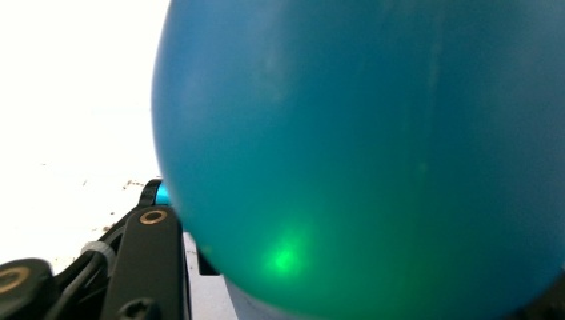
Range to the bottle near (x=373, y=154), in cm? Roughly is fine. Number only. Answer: 5
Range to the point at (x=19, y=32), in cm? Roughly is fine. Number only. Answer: 31
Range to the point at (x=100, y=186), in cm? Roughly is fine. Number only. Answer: 20
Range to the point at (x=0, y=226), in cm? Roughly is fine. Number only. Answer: 18
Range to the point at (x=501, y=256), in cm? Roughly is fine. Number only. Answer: 6
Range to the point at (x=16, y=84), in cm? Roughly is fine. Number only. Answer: 26
